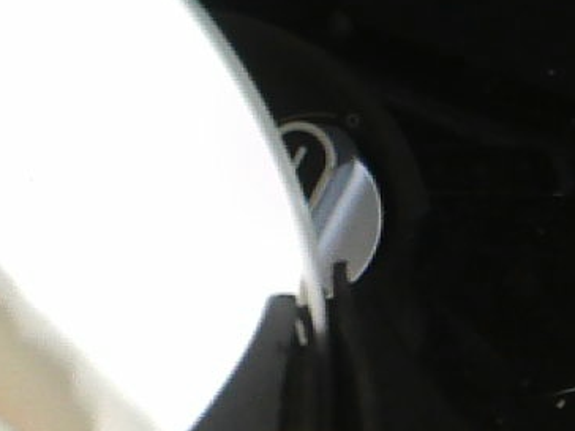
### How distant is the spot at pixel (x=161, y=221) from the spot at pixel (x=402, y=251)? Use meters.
~0.075 meters

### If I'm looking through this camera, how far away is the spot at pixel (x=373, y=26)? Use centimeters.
Depth: 18.9 centimeters.

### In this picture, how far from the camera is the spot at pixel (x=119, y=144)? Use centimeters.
It's about 13.6 centimeters away.

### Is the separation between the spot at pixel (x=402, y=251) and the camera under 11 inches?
yes

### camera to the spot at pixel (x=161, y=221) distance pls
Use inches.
Maybe 5.3 inches.

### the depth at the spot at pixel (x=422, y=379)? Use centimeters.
Maybe 8.9 centimeters.

